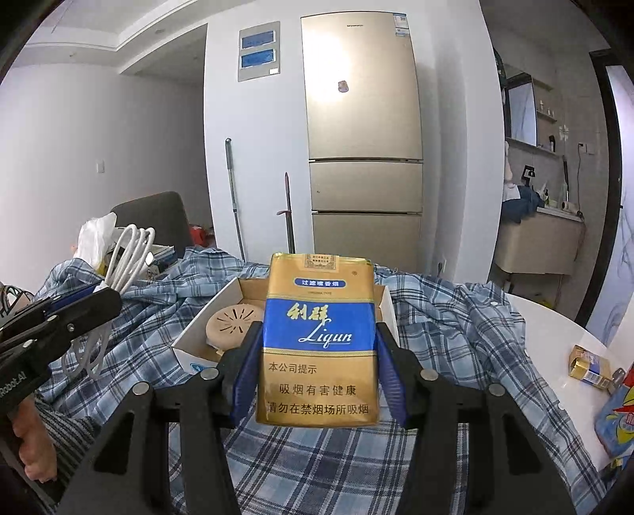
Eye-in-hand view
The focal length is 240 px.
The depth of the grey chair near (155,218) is 80.8 centimetres.
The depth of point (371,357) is 10.0 centimetres.
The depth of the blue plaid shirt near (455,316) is 31.0 centimetres.
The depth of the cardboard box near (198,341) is 27.1 centimetres.
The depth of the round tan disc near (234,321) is 27.6 centimetres.
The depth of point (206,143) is 158.0 centimetres.
